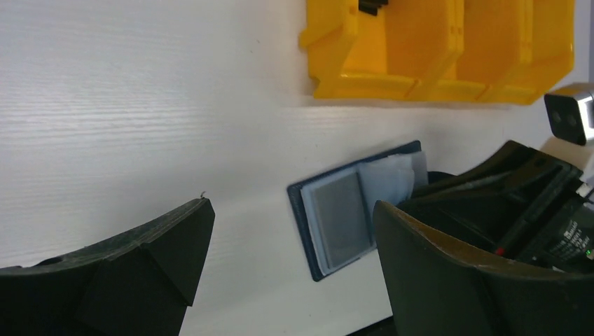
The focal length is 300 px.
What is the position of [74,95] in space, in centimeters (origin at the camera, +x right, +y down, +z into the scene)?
(-15.4, -5.2, 20.4)

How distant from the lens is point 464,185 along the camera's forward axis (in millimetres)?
256

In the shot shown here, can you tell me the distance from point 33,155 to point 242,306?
0.632 ft

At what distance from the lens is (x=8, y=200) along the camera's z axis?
190 mm

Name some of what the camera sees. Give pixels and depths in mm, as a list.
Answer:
- grey rectangle [340, 217]: 307 mm
- card holder [301, 224]: 292 mm

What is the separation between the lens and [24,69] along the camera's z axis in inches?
7.52

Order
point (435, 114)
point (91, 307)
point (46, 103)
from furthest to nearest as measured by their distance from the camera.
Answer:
1. point (435, 114)
2. point (46, 103)
3. point (91, 307)

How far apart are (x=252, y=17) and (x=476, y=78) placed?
0.902ft

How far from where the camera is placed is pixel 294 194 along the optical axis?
286 mm

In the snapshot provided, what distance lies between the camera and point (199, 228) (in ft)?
0.433

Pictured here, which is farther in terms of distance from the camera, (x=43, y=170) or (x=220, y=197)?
(x=220, y=197)

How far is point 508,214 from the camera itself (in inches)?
9.25

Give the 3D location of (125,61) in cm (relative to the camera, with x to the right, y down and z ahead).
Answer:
(-12.6, -8.0, 21.7)

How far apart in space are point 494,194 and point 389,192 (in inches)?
3.32

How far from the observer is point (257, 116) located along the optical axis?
26.7cm

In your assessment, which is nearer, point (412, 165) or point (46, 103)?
point (46, 103)

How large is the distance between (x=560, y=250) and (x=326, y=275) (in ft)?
0.646

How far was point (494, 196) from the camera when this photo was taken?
0.756 feet
